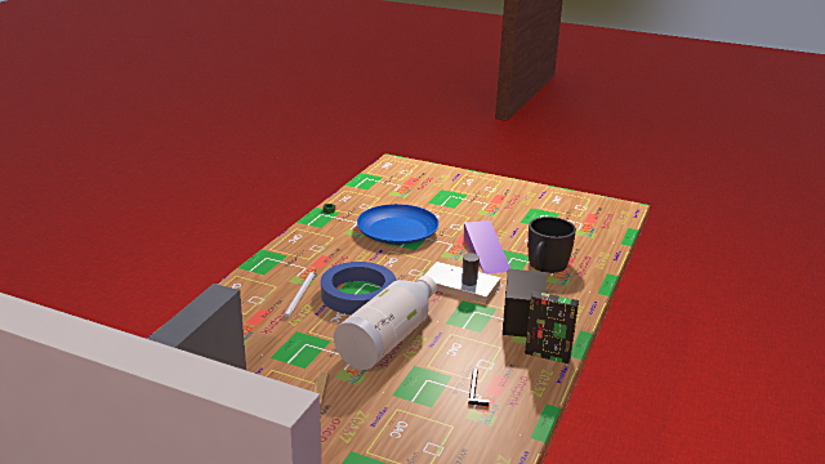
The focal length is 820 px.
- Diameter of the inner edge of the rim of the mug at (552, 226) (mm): 64
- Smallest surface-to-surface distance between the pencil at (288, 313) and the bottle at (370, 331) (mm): 108
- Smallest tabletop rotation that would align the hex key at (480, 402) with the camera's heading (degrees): 8
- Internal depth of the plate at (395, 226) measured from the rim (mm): 16
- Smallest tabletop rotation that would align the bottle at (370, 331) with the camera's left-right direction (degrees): 58
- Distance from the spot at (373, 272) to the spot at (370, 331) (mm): 216
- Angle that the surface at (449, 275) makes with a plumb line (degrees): 90
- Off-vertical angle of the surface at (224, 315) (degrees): 1
